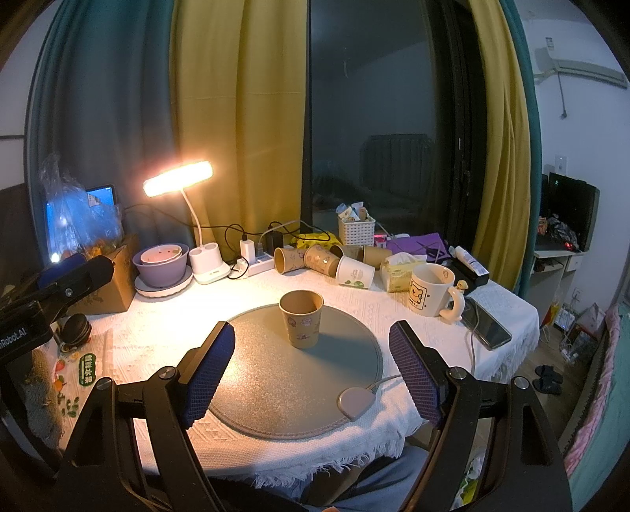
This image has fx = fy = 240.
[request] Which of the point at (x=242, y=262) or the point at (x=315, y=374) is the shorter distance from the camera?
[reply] the point at (x=315, y=374)
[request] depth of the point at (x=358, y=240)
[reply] approximately 71.9 cm
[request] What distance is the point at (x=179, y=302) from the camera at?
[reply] approximately 51.2 cm
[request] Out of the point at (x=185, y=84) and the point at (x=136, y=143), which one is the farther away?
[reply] the point at (x=136, y=143)
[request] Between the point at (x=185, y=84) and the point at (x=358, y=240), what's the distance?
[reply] approximately 64.9 cm
